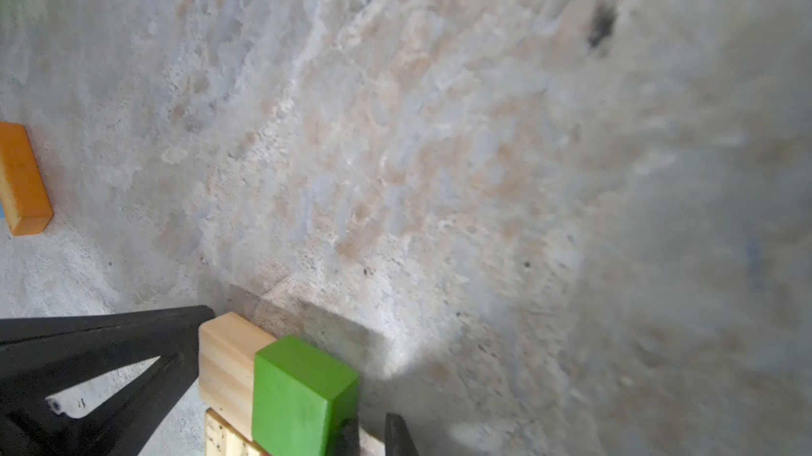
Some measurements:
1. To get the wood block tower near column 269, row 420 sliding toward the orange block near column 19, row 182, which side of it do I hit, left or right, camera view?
right
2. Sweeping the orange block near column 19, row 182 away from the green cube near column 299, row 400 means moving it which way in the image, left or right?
left
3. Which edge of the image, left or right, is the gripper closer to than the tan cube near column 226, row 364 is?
right
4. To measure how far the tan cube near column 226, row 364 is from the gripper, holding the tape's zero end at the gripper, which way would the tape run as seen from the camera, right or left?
left
